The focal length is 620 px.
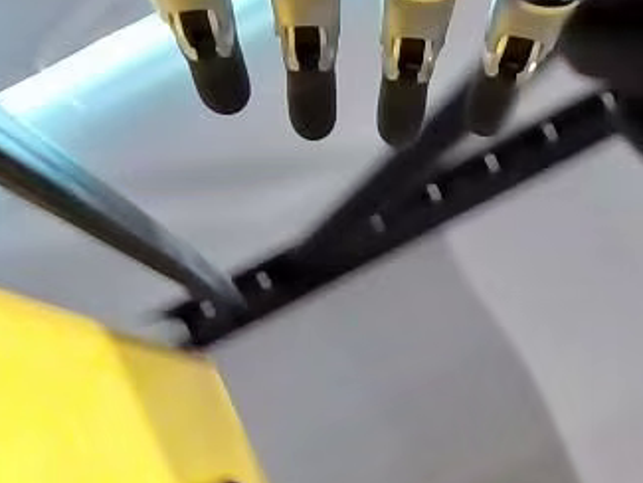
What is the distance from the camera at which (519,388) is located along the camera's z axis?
0.597 metres

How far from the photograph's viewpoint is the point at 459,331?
2.028 ft

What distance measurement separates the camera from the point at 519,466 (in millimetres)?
579

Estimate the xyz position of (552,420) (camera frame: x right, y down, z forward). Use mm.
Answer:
(228, 176, 587)

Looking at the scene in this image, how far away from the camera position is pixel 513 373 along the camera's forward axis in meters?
0.601

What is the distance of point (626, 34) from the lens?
13.0 centimetres

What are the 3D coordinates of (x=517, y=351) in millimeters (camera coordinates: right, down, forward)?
(196, 110, 605)

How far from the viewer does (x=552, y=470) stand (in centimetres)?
57.3

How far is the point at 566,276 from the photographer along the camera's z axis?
0.617 m

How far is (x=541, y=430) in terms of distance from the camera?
585 millimetres

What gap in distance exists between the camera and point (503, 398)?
59.6 centimetres
